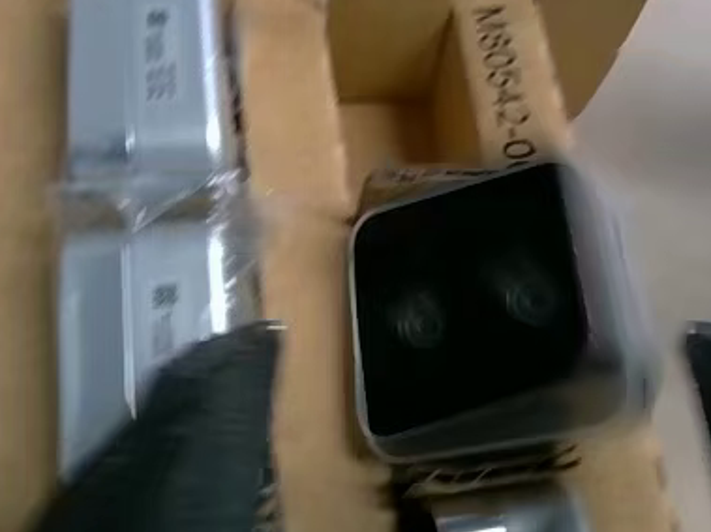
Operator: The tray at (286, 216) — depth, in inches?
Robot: 5.2 in.
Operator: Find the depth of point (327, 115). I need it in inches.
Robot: 5.6 in.
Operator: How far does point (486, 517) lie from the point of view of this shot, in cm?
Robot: 10.6 cm.
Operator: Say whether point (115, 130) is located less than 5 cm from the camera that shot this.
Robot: No.
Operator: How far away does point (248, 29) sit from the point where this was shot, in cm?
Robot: 14.7 cm.
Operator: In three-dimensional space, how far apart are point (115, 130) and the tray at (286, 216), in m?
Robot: 0.031 m.
